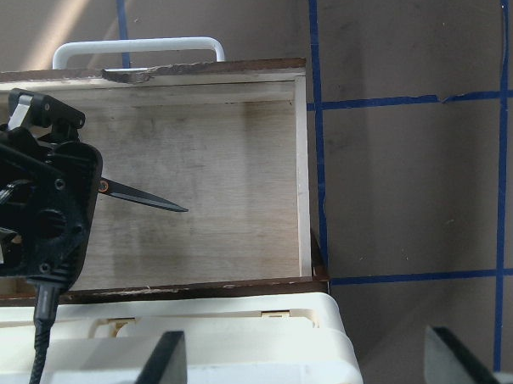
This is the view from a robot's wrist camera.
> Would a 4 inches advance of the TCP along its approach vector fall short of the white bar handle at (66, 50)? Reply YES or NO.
YES
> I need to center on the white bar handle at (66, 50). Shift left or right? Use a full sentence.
Measured against the claw, the white bar handle at (66, 50) lies left.
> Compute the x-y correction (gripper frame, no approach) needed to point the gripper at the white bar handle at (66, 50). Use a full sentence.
In the gripper frame, pointing the fingers straight at the white bar handle at (66, 50) calls for a shift of 8.2 inches left and 6.7 inches up.
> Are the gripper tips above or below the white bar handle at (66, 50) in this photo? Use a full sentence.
The gripper tips appear below the white bar handle at (66, 50) in the photo.
